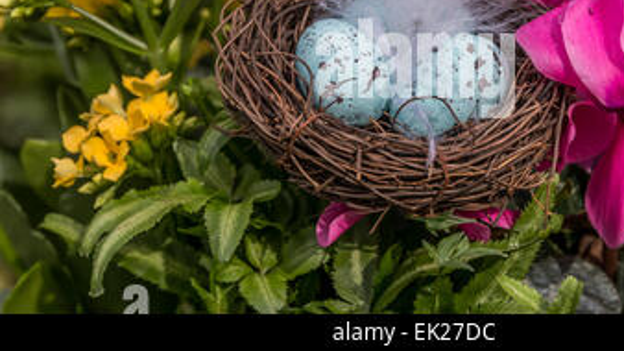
The teal speckled egg near (342,71) is how far from the camera?
A. 10.4 inches
B. 5.3 inches
Answer: A
How far back from the lens is the light blue egg near (453,84)?
A. 20.7 inches
B. 10.4 inches
Answer: B
How far away from the viewer does the pink cyclamen flower near (621,61) sit?
A. 18.9 inches
B. 10.0 inches
Answer: B
I'd like the distance from the camera to point (364,52).
A. 10.6 inches
B. 7.4 inches
Answer: A
Does point (360,231) sit beyond the 30 inches mark from the camera?
A. Yes
B. No
Answer: B
Work out how far the bird nest near (373,145) is from the camera's viewpoint.
A. 4.8 inches
B. 10.0 inches
Answer: B
What's the distance to point (610,26) from the camera position?
A. 10.1 inches
B. 16.7 inches
Answer: A
Point (455,196) — depth?
A. 19.1 inches
B. 10.2 inches
Answer: B
